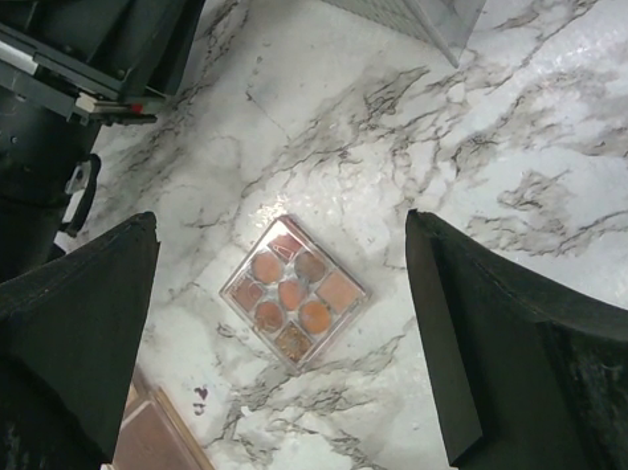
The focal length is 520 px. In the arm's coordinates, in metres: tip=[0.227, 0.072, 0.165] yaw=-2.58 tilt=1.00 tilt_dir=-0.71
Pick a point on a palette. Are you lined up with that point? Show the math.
Palette: pixel (289, 289)
Where the gripper would land if lowered vertically: (411, 209)
Offset right in the image ≈ -0.073 m
Offset up in the image ≈ -0.047 m
Image right, in the arm's axes = (cos(yaw), sin(yaw)) = (cos(-2.58), sin(-2.58)) = (-0.846, -0.533)
Image up, in the arm's axes = (-sin(yaw), cos(yaw)) = (0.533, -0.846)
Move = offset right × image right + offset up × image up = -0.073 × (-0.846, -0.533) + (-0.047) × (0.533, -0.846) = (0.037, 0.079) m
Target = tip + move = (0.227, 0.072) + (0.037, 0.079) = (0.264, 0.151) m
Length of the move = √(0.037² + 0.079²) = 0.087 m
Lined up (within 0.02 m)? 0.087 ≥ 0.02, so no
